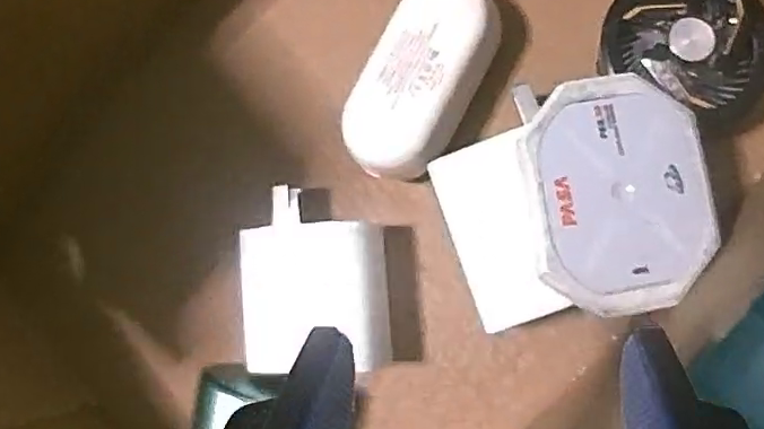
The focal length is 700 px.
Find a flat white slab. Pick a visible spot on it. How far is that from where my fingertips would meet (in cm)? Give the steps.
Where the fingertips would meet: at (492, 364), depth ≈ 12.9 cm
Flat white slab: at (504, 233), depth ≈ 21.2 cm
Ahead = object depth - fingertip depth = 21.2 - 12.9 = 8.3 cm
Right of the fingertips ≈ 0.4 cm
Down from the fingertips ≈ -1.8 cm
Total distance = √(ahead² + right² + down²) = √(8.3² + 0.4² + (-1.8)²) = 8.5 cm
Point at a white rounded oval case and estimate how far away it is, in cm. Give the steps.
Pixel: (416, 88)
Opposite edges: (371, 53), (470, 103)
Span in pixels = √((470 - 371)² + (103 - 53)²) = 111 px
Actual span ≈ 3.7 cm
Distance from the camera = focal length × actual span / span in pixels = 700 × 3.7 / 111 = 23.3 cm
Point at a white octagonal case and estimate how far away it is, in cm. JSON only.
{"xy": [619, 210], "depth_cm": 18.7}
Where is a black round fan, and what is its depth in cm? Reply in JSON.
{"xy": [691, 52], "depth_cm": 21.1}
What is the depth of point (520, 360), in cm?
23.4
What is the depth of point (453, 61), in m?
0.224
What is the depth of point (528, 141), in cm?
19.2
